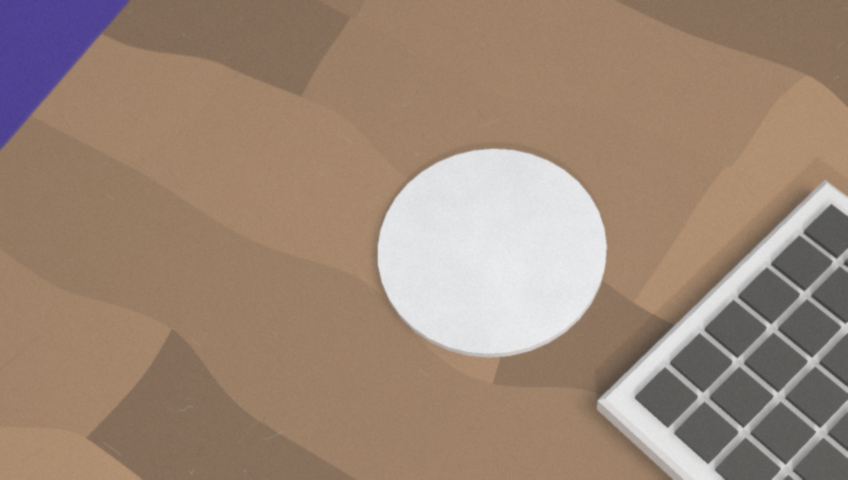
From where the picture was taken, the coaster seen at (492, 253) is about 48.7 cm away.
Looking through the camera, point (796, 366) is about 43.9 cm away.
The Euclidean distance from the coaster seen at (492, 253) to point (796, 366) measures 12.5 cm.
